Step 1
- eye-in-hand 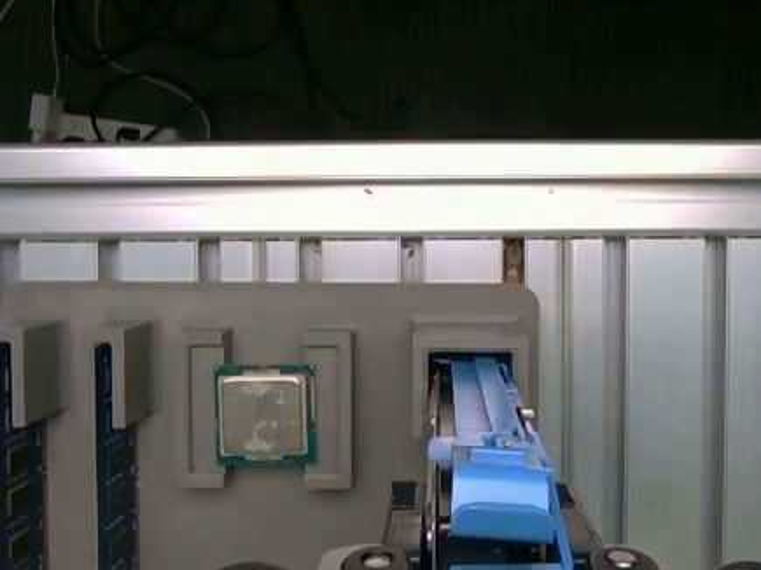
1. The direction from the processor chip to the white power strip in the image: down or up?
up
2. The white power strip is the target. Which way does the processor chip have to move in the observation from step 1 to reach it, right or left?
left
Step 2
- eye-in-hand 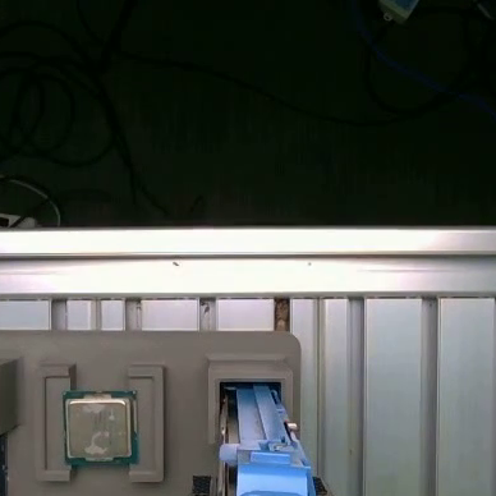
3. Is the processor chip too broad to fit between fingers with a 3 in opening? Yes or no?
no
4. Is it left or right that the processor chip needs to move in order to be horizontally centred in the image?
right
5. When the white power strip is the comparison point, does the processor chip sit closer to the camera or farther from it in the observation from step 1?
closer
